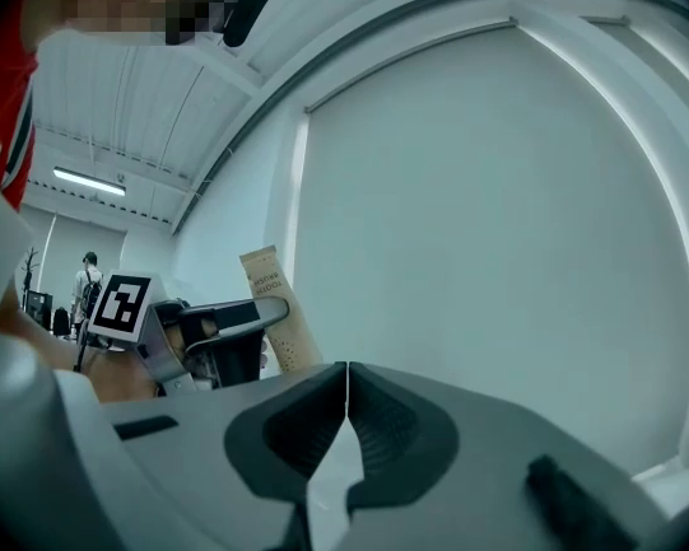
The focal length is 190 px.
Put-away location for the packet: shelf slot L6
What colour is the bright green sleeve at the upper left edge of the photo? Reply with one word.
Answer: Red
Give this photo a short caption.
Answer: Gripper holding a paper toothbrush packet
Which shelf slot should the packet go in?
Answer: Shelf slot L6
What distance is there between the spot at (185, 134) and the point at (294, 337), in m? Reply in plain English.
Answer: The actual distance between the spot at (185, 134) and the point at (294, 337) is close to 2.572 metres.
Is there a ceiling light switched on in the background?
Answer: Yes, a long ceiling light is on at the left.
